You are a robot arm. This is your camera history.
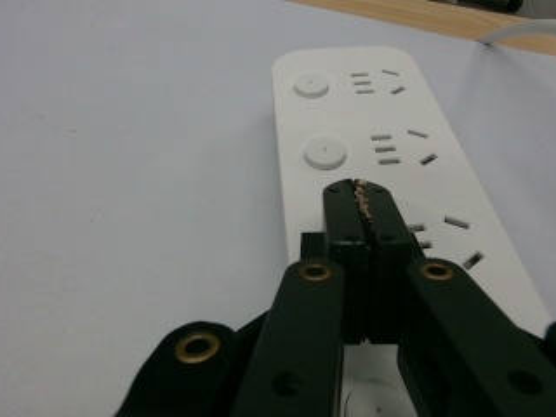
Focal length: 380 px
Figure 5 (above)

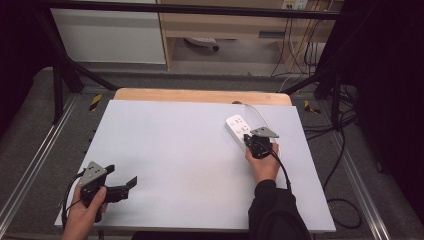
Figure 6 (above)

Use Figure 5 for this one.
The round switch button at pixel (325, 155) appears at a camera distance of 5 in.
